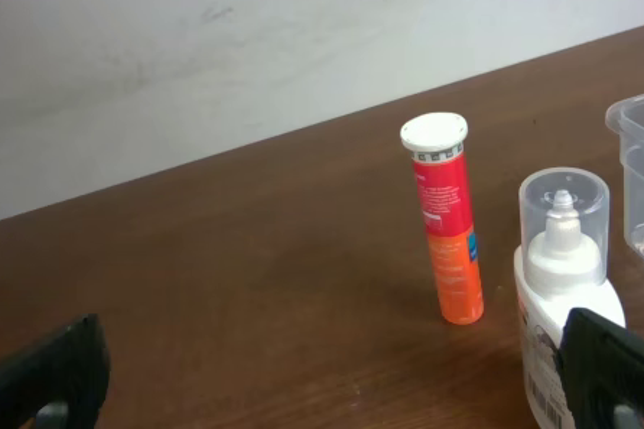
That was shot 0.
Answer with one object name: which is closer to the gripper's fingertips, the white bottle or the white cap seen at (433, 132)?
the white bottle
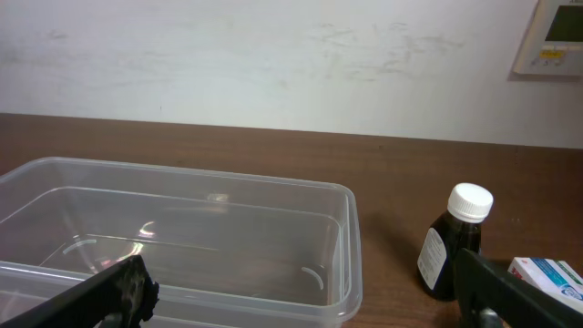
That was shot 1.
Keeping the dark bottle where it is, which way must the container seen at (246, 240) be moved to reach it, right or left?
right
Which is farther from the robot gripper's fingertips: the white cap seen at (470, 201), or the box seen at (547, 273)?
the box
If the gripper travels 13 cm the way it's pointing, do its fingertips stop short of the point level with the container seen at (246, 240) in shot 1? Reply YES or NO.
YES
